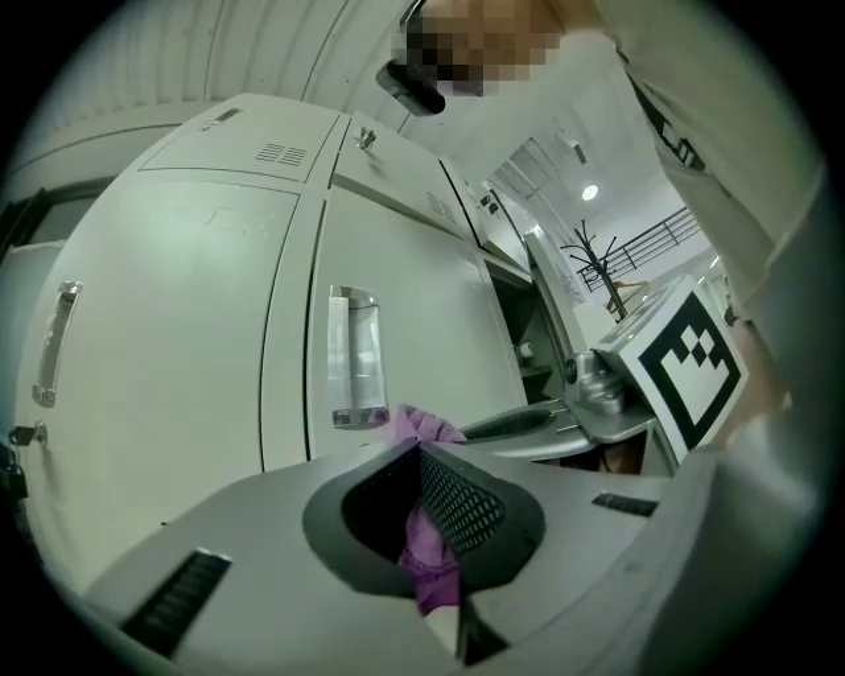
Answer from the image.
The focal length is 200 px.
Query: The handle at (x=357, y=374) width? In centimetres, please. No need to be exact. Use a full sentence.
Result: The width across the handle at (x=357, y=374) works out to 4 cm.
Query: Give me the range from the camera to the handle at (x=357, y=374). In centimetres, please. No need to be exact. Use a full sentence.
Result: The distance between the lens and the handle at (x=357, y=374) is 14 cm.
